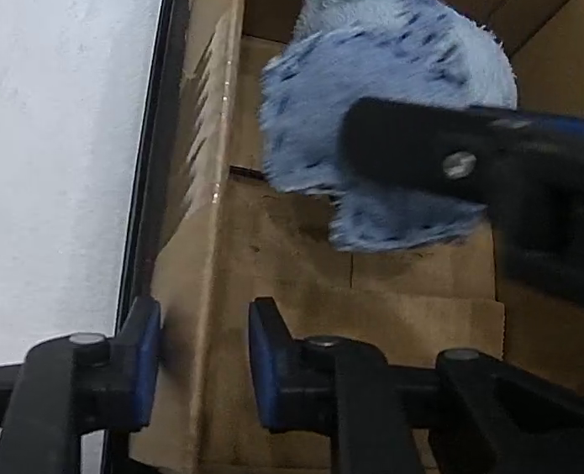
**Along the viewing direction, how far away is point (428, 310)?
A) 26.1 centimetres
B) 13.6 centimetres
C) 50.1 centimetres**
A

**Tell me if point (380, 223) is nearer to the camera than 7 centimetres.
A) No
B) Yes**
A

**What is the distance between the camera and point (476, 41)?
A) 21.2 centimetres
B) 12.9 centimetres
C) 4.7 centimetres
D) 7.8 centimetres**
A

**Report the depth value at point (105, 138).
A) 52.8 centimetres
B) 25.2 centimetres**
B

